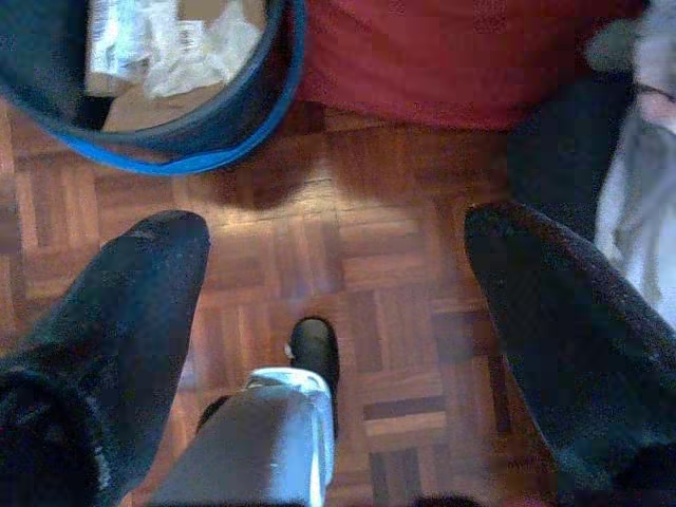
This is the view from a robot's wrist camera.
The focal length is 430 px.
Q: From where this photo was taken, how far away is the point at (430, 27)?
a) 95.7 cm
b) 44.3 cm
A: b) 44.3 cm
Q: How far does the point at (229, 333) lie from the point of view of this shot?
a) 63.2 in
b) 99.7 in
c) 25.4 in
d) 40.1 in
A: c) 25.4 in
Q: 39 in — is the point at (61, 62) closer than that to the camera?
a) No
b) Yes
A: b) Yes
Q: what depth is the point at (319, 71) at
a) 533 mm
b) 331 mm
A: a) 533 mm
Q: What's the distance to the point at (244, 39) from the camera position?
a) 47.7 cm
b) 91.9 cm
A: a) 47.7 cm
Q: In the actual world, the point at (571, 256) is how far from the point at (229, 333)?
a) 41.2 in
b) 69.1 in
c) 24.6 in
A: c) 24.6 in
